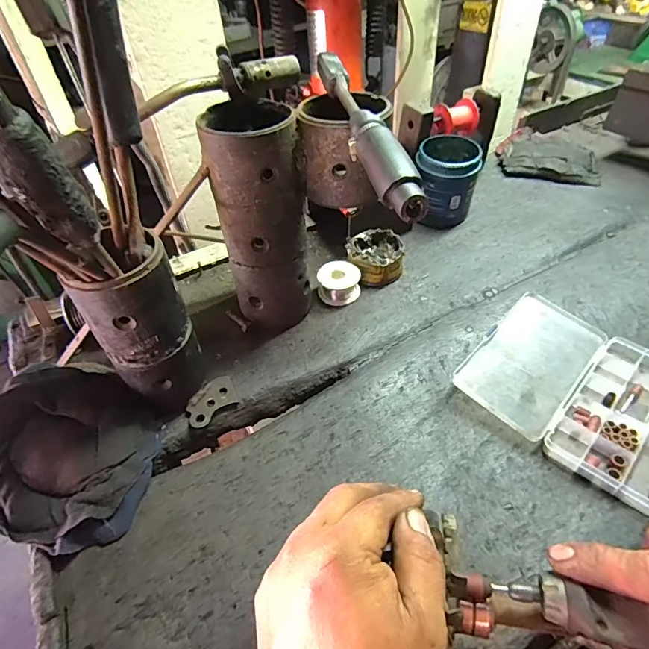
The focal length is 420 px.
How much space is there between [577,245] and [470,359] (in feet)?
1.00

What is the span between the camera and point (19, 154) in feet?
0.68

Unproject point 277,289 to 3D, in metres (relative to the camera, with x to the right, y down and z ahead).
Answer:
(-0.053, -0.039, 0.474)

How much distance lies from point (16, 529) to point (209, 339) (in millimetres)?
244

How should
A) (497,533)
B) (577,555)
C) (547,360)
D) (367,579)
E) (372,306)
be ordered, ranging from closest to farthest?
(367,579) < (577,555) < (497,533) < (547,360) < (372,306)

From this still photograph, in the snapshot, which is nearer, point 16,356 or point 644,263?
point 16,356

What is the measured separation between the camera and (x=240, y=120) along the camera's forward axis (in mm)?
411

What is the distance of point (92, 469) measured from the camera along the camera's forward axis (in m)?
0.37

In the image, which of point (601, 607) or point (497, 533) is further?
point (497, 533)

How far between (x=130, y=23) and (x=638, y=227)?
2.495ft

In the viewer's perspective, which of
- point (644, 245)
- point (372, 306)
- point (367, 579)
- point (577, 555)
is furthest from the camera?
point (644, 245)

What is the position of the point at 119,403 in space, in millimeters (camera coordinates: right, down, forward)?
(-196, 75, 407)

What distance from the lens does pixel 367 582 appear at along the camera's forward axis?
21.2 cm

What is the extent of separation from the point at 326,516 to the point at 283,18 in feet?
2.63

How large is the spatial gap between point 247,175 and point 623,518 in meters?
0.43

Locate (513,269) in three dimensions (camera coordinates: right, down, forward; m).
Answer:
(0.257, -0.075, 0.578)

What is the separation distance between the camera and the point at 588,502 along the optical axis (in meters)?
0.36

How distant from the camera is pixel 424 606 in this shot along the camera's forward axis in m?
0.21

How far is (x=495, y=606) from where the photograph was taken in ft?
0.86

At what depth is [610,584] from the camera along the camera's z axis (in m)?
0.22

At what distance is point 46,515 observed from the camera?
350mm

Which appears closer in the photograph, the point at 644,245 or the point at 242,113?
the point at 242,113

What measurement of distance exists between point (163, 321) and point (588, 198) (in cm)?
69.7
